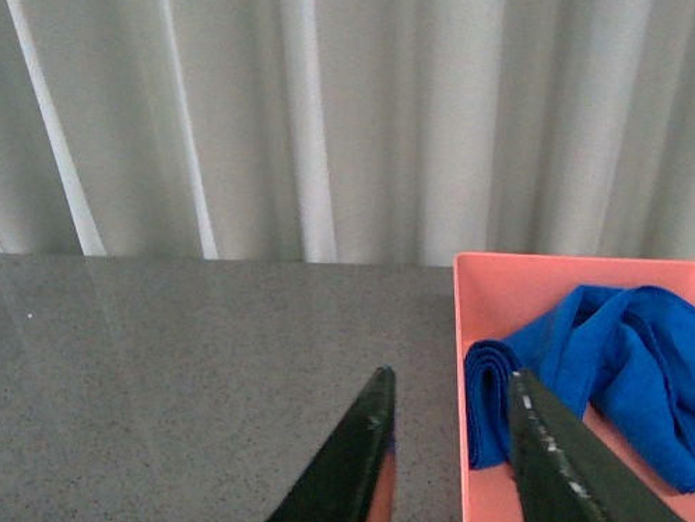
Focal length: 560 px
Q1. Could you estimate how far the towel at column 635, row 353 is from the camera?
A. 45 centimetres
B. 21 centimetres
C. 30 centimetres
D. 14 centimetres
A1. A

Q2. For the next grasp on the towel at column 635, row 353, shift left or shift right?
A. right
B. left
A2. A

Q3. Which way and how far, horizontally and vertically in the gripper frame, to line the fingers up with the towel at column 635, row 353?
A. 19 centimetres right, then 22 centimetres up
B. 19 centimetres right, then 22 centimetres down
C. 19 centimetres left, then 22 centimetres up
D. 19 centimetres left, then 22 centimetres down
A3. B

